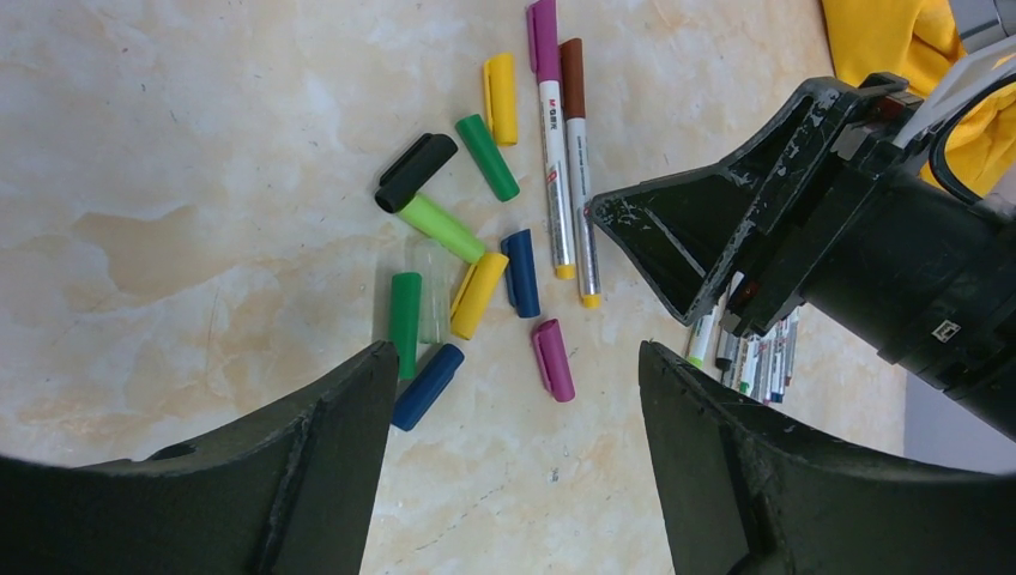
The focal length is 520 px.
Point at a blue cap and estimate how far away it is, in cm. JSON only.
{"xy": [435, 376], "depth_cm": 21.5}
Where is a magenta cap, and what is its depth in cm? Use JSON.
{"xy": [540, 26], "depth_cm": 25.6}
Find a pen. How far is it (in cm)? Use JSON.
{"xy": [548, 68], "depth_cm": 25.8}
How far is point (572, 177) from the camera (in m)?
0.27
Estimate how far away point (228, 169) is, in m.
0.18
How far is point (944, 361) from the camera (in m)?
0.17
